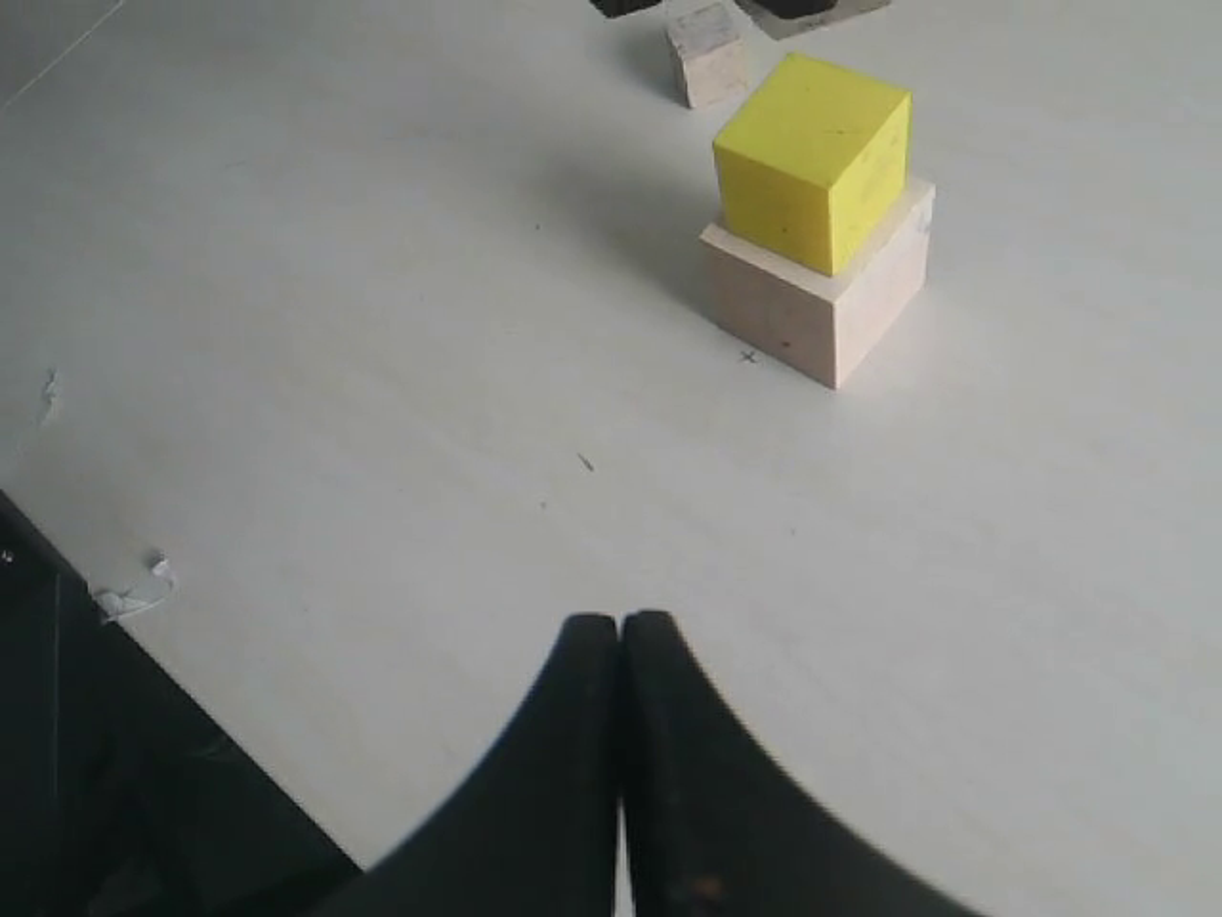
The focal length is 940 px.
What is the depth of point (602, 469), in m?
0.502
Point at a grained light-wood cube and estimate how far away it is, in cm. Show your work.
Pixel: (816, 323)
Edges: (714, 318), (925, 272)
Size in pixels = √((925 - 714)² + (318 - 272)²) = 216 px
Actual size ≈ 11.2 cm
Distance = focal length × actual size / size in pixels = 940 × 11.2 / 216 = 48.7 cm
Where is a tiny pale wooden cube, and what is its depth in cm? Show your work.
Pixel: (707, 42)
Edges: (672, 63), (741, 46)
Size in pixels = √((741 - 672)² + (63 - 46)²) = 71 px
Actual size ≈ 4.3 cm
Distance = focal length × actual size / size in pixels = 940 × 4.3 / 71 = 56.9 cm
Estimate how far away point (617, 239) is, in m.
0.577
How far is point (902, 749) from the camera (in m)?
0.405
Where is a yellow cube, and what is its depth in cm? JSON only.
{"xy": [812, 153], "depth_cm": 39.1}
